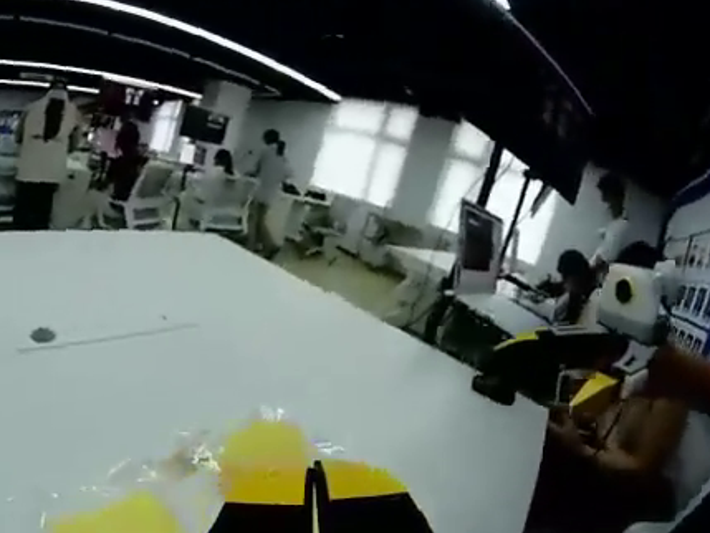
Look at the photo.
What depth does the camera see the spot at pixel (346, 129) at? Roughly 5533 millimetres
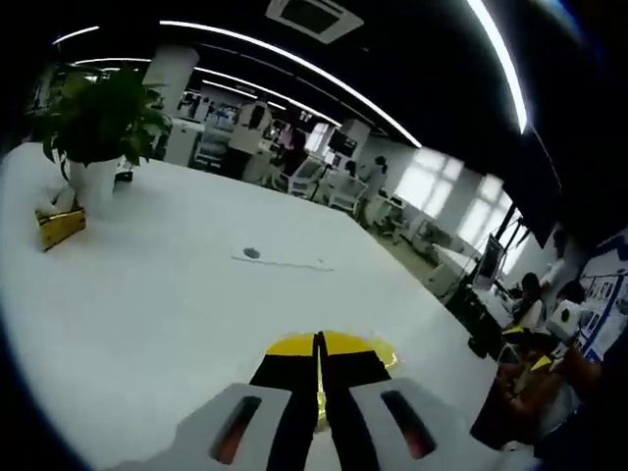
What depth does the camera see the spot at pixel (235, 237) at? Roughly 502 millimetres
